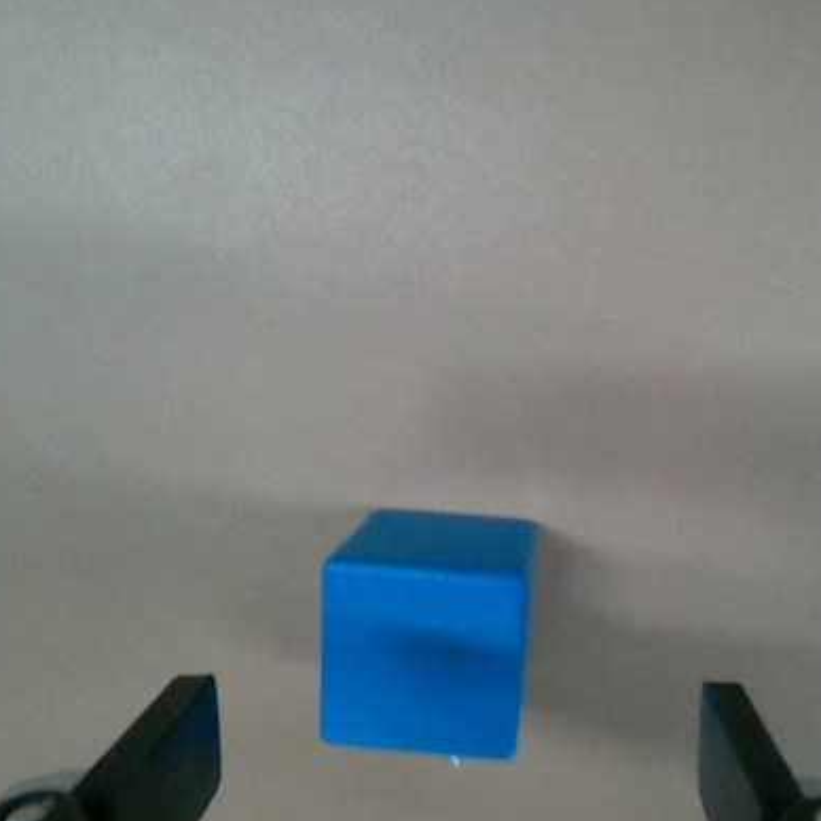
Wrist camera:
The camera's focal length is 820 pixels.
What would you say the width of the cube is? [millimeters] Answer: 51 millimetres.
